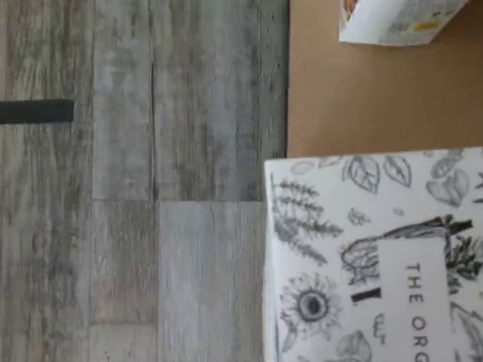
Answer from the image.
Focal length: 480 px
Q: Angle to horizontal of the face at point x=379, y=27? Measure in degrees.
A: 89
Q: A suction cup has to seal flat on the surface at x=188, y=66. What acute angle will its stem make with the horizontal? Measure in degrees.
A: 90
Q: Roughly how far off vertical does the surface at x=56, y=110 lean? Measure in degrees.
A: 89
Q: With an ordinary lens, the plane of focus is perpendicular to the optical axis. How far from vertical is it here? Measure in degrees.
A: 85
